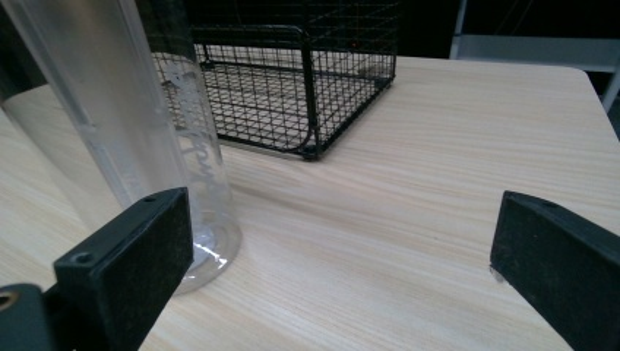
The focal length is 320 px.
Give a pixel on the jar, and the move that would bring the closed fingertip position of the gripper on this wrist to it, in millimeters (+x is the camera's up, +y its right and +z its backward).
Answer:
[146, 132], offset (23, -73, -12)

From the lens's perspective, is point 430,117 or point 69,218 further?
point 430,117

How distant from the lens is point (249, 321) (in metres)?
0.16

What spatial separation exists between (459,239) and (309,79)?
14.3 centimetres

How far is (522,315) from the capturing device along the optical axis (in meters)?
0.15

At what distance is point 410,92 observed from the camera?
0.38 metres

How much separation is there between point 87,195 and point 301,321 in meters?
0.11

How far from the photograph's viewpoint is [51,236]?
0.717 feet

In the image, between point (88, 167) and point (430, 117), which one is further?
point (430, 117)

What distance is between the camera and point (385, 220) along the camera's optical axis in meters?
0.21

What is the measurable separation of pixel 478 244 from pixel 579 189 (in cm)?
10.1

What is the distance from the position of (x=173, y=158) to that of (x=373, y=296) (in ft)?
0.39

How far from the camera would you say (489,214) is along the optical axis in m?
0.21

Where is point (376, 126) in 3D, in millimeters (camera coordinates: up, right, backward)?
(49, 67, -317)

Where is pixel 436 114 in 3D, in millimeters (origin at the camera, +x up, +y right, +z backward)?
(63, 132, -329)

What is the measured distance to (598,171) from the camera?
23.6cm

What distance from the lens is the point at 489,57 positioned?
1.76m

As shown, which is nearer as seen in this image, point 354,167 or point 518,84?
point 354,167
